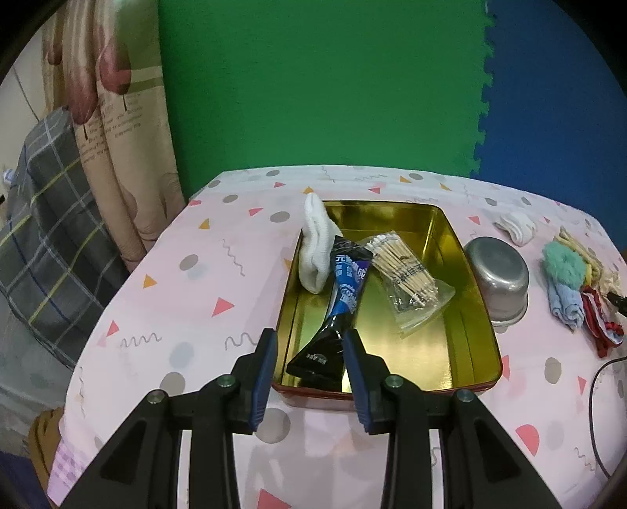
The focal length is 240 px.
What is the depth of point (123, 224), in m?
0.389
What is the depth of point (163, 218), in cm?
47.5
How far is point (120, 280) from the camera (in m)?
0.592
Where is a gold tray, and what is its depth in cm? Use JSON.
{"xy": [451, 352], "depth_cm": 19.1}
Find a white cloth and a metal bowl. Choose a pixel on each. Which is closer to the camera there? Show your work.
White cloth: pixel (321, 230), depth ≈ 22.7 cm
Metal bowl: pixel (501, 273), depth ≈ 20.0 cm
Compare the depths: 20.0 < 22.7
Answer: metal bowl
